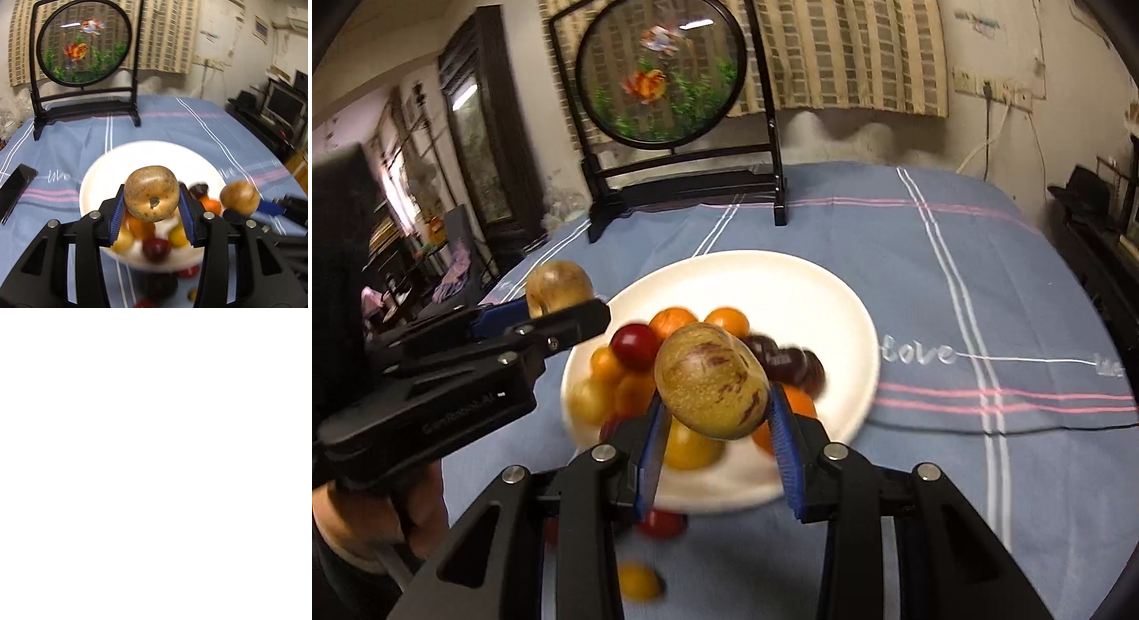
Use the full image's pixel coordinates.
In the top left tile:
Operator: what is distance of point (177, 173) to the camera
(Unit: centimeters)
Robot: 29.8
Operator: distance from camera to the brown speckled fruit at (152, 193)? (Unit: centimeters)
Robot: 9.5
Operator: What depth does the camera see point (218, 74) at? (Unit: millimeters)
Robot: 1081
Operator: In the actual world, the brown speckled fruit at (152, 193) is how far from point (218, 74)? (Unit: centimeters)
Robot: 136.3
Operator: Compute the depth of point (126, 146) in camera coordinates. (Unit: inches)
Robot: 12.0
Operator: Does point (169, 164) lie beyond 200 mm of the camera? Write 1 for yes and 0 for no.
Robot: 1
